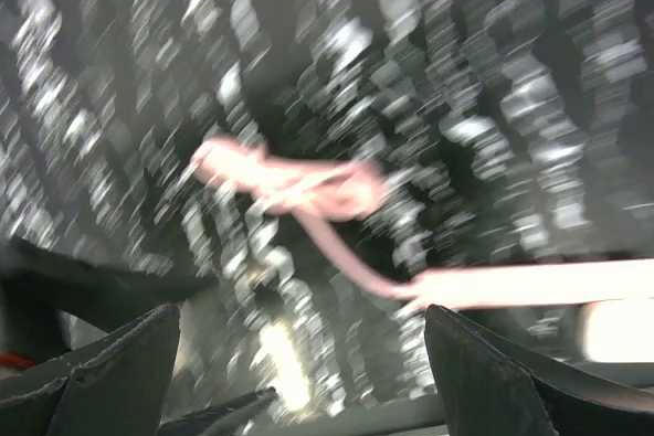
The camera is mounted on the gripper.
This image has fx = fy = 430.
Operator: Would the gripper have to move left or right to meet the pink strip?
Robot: right
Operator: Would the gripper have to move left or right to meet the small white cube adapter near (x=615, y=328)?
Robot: right
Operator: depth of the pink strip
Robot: 43.1 cm
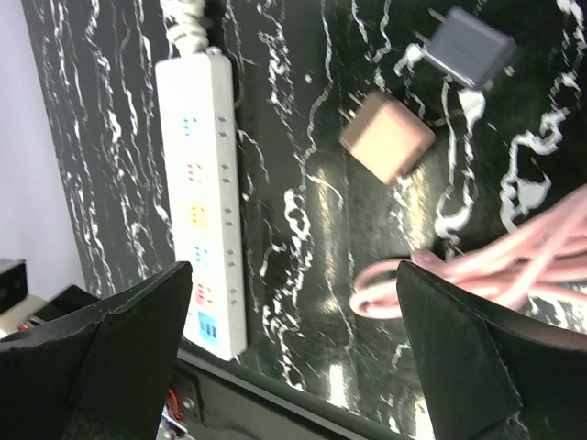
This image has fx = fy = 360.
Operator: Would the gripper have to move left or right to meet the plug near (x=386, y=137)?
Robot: right
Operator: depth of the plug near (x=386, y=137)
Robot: 21.9 cm
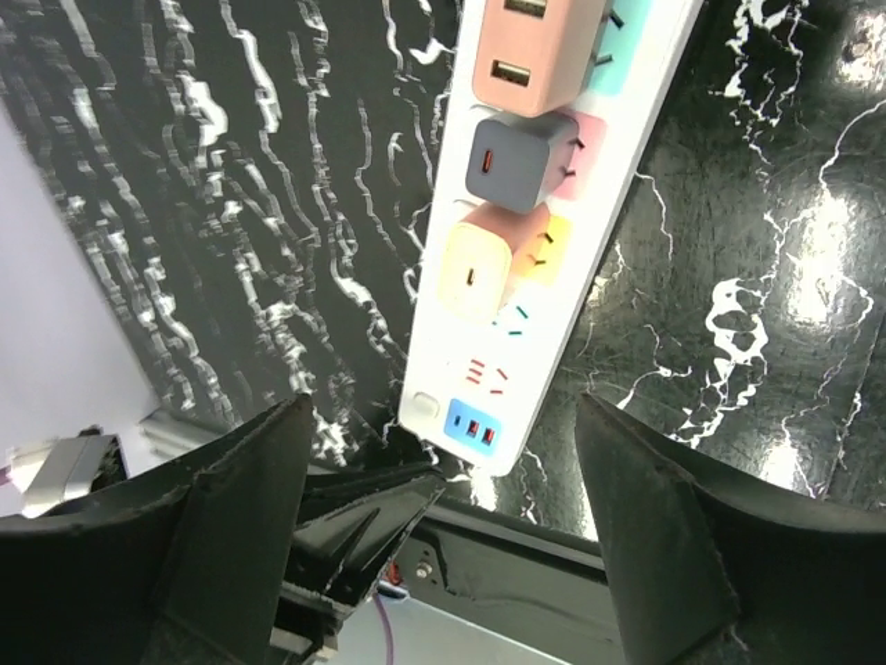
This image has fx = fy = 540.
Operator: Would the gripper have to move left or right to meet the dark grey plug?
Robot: right
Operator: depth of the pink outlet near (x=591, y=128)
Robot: 20.1 cm
